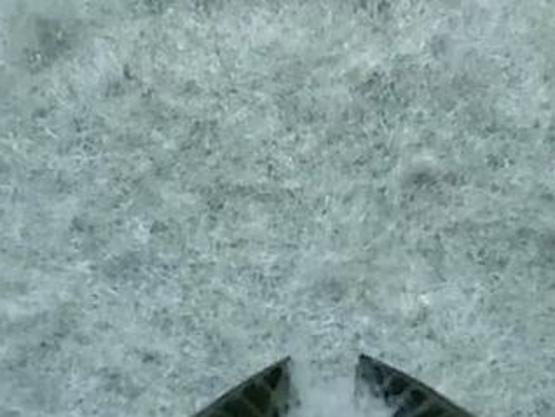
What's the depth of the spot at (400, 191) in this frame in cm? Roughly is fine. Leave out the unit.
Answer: 14
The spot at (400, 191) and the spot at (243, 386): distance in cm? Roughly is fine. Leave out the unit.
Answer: 4
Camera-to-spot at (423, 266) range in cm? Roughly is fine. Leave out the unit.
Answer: 13
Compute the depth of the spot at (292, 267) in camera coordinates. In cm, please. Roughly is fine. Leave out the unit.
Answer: 14
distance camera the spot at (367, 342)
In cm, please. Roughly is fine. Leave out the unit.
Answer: 13
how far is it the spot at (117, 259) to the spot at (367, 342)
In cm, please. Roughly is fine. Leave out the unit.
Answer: 5
